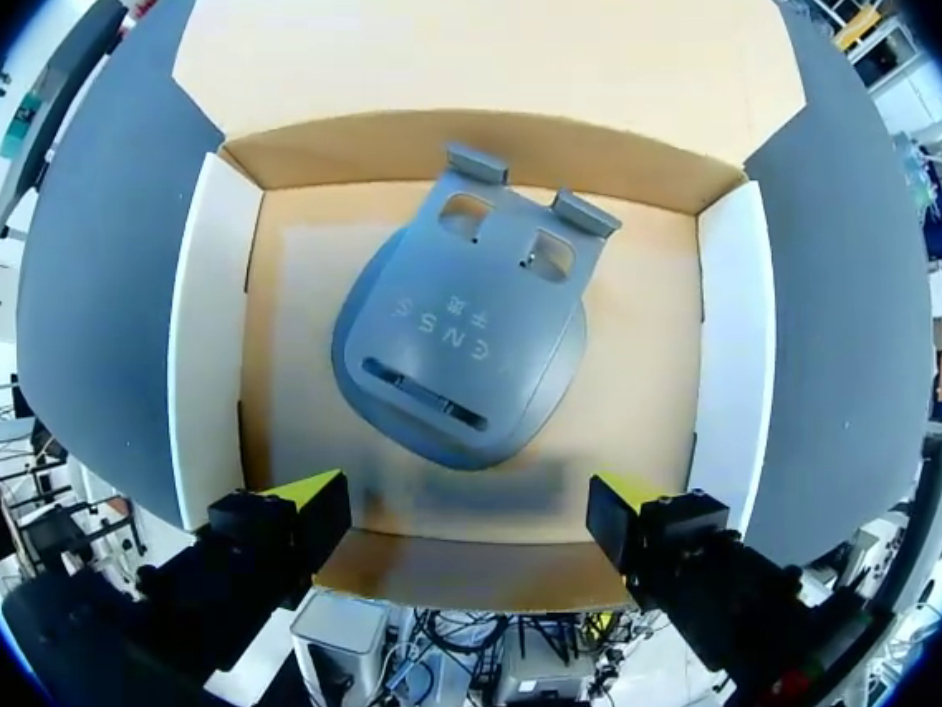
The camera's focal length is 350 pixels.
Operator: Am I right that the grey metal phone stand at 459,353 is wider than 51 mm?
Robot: yes
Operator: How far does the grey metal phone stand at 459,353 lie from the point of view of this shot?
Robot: around 3.9 in
